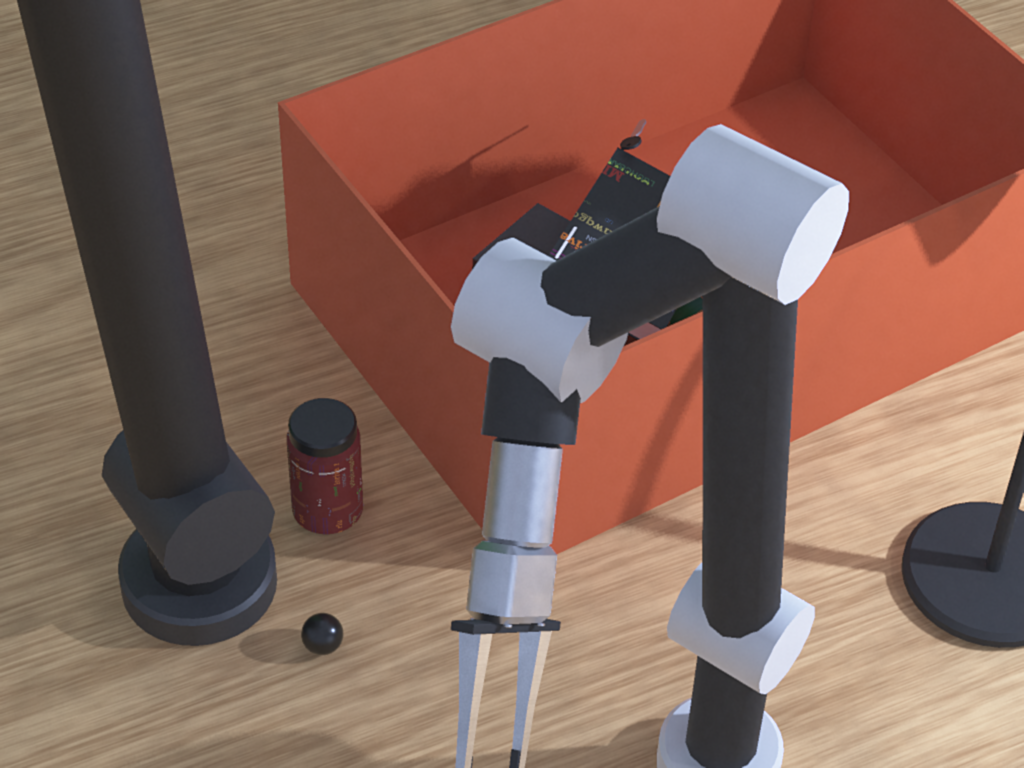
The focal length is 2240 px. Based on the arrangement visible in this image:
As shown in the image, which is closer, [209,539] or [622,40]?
[209,539]

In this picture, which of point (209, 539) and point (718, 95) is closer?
point (209, 539)

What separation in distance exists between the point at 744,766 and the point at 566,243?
48.5 centimetres

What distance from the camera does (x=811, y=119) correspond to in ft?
7.442

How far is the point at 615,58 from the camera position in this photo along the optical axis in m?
2.133

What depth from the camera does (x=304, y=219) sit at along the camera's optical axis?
6.536 ft

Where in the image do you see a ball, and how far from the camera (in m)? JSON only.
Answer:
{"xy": [322, 634], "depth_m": 1.785}

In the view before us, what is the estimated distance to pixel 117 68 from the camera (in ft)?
4.577

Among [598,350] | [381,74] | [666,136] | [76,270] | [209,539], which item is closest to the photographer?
[598,350]

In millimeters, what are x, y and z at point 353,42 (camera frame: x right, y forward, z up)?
(-166, 2341, 357)

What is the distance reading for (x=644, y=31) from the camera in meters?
2.131

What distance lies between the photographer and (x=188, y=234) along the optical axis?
2.139 metres

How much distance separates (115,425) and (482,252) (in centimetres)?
35.9

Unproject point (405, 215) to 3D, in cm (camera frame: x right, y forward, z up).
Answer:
(-10.1, 211.6, 15.9)

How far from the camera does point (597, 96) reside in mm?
2155

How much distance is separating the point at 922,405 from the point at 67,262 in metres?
0.804

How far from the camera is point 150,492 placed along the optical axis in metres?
1.714

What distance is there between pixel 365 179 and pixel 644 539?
1.418 feet
